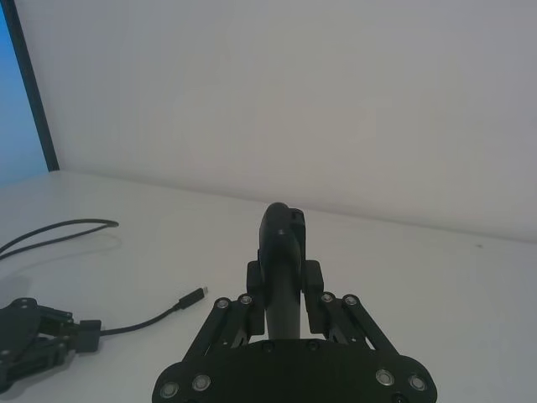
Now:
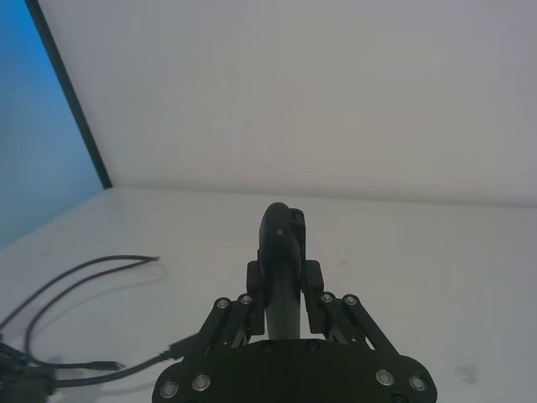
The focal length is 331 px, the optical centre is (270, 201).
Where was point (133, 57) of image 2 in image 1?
[100, 35]
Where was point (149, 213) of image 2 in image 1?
[99, 200]
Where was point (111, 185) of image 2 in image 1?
[58, 168]
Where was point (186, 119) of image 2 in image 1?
[150, 107]
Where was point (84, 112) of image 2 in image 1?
[37, 86]
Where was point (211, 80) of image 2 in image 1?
[180, 70]
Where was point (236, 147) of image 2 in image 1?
[199, 142]
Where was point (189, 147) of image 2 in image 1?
[150, 137]
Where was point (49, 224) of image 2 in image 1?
out of view
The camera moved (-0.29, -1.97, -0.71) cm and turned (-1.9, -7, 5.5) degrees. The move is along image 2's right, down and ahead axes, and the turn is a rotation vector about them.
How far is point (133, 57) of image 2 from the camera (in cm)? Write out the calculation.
Same point in image 1: (100, 35)
Lens distortion: small
Corrected for the turn = (100, 35) rotated by (1.9, 7, -5.5) degrees = (131, 45)
Parallax in y = 45 − 57 = -12 px
Pixels from centre = 45 − 201 = -156 px
Depth = (focal length × move down − pixels from centre × move ahead) ÷ parallax = (331 × (-1.97) − (-156) × (-0.71)) ÷ (-12) = (-652.07 − 110.76) ÷ (-12) = -762.83 ÷ (-12) = 63.6 cm
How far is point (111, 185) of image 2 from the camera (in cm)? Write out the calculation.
Same point in image 1: (58, 168)
Lens distortion: small
Corrected for the turn = (58, 168) rotated by (1.9, 7, -5.5) degrees = (108, 177)
Parallax in y = 177 − 185 = -8 px, too small to triangulate
Depth ≈ 84.9 cm
